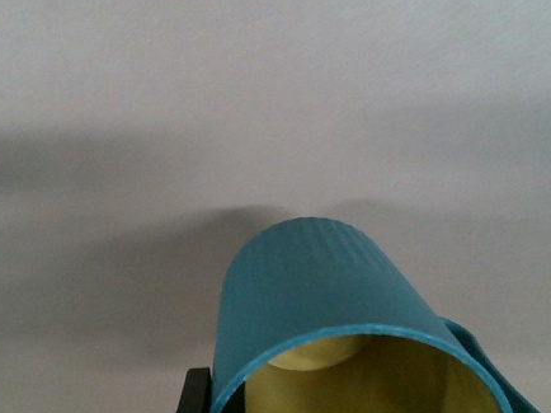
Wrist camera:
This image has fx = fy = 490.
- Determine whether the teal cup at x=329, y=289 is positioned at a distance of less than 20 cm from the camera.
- yes
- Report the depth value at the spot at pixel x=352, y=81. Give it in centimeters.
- 25.1 cm
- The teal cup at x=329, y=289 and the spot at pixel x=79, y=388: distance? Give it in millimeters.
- 219 mm
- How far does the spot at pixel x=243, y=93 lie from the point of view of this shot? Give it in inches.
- 9.8 in
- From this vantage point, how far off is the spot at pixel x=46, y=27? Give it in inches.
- 9.2 in
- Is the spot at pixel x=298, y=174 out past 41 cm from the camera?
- no
